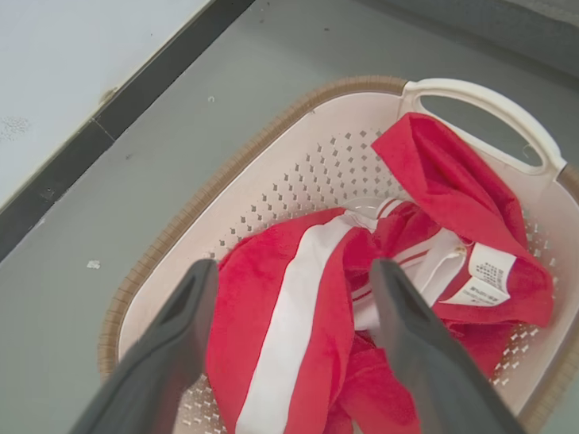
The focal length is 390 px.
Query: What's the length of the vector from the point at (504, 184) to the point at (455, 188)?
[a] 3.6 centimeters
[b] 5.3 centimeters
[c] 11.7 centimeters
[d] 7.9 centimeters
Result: [a]
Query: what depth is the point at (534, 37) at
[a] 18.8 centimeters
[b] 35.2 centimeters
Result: [b]
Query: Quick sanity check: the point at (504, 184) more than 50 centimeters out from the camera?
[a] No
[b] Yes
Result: [a]
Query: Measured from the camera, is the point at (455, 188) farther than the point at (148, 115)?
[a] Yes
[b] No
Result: [b]
